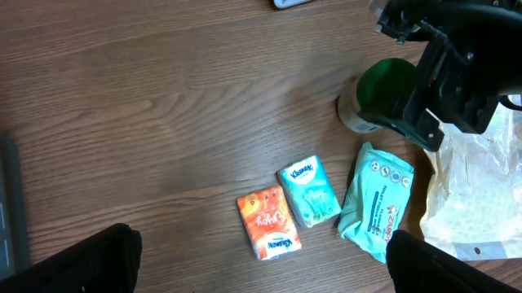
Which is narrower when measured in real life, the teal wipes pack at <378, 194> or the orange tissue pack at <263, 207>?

The orange tissue pack.

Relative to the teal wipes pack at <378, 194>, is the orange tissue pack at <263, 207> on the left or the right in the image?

Left.

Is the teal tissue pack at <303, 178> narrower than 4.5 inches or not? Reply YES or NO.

YES.

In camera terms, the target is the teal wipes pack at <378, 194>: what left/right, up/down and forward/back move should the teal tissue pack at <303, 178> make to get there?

Right 3.6 inches, then down 0.8 inches, then forward 0.4 inches.

